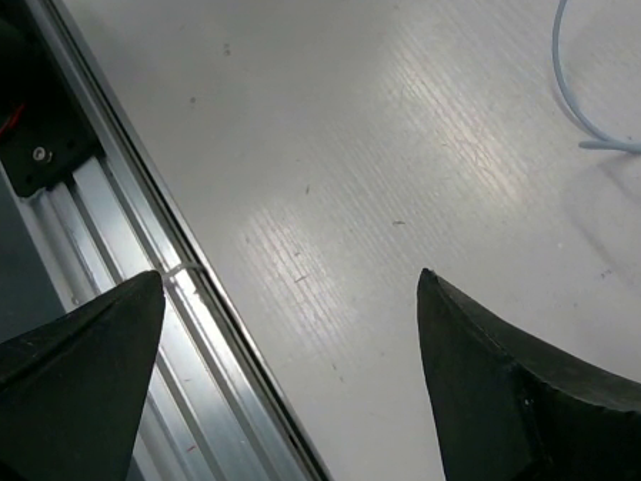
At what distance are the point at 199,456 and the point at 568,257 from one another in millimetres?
236

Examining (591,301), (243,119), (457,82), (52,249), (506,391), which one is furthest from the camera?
(52,249)

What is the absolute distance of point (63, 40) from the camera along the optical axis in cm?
40.4

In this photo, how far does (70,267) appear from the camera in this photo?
0.375 meters

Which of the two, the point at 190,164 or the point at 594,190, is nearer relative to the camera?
the point at 594,190

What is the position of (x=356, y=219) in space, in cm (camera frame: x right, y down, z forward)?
(2.1, -1.3, 32.7)

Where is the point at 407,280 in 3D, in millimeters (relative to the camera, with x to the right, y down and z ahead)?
(48, 22, 315)

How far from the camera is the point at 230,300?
343mm

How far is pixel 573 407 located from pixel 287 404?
275mm

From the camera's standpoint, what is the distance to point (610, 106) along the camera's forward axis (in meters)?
0.297

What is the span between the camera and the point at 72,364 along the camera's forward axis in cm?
9.4

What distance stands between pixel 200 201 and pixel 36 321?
0.466 feet

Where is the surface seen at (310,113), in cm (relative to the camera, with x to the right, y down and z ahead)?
(-0.6, -7.9, 34.4)

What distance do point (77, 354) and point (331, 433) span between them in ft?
0.790

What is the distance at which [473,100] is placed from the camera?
318 millimetres

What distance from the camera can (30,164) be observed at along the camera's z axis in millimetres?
387

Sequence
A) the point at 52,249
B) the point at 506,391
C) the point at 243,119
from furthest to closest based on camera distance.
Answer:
the point at 52,249 > the point at 243,119 > the point at 506,391

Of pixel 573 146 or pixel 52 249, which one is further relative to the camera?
pixel 52 249

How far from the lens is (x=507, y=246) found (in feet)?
0.991

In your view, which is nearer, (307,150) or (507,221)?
(507,221)

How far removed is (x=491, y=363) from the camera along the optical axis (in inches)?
3.47

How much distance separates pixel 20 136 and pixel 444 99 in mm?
296

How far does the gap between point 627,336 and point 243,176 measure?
0.230 m
